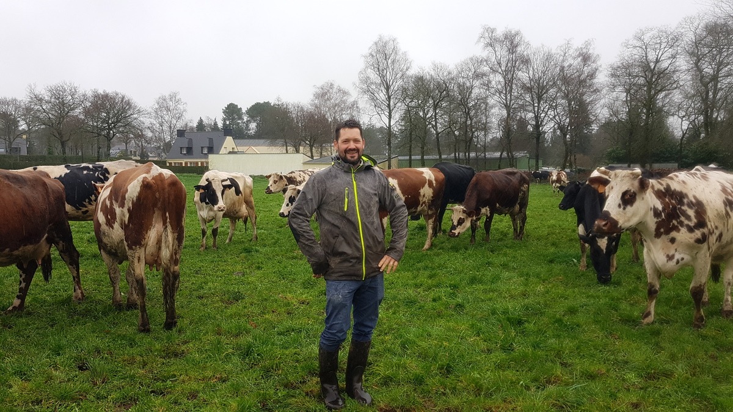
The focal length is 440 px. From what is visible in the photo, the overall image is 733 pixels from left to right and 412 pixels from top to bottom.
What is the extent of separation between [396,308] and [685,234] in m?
3.68

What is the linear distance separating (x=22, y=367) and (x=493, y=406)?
14.8 ft

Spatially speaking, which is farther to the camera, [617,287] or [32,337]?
[617,287]

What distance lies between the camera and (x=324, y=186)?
11.2ft

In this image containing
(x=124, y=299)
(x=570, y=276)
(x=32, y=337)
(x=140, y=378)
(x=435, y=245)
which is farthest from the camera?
(x=435, y=245)

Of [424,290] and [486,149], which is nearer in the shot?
[424,290]

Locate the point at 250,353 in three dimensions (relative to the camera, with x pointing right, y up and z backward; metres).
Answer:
(-1.27, -1.62, -4.81)

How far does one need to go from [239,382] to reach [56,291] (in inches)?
181

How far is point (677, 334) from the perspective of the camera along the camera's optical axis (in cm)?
506

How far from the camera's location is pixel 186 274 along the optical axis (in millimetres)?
8203

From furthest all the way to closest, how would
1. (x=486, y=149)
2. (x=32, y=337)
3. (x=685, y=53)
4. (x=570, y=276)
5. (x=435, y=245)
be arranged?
(x=486, y=149)
(x=685, y=53)
(x=435, y=245)
(x=570, y=276)
(x=32, y=337)

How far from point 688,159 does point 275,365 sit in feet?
138

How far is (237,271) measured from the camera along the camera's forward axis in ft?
28.0

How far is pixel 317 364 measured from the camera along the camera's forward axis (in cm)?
453

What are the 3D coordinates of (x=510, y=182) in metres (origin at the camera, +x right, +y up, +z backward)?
(3.87, 0.64, -11.73)

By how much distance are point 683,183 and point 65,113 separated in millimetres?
56021

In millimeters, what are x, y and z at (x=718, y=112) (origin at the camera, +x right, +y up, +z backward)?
(24456, 6544, -30438)

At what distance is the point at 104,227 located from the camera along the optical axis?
5648 millimetres

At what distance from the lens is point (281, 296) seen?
693 cm

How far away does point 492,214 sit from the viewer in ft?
37.2

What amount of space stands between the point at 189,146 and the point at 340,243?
7752 cm

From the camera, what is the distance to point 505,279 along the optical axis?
7.86 m

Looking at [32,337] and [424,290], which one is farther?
[424,290]
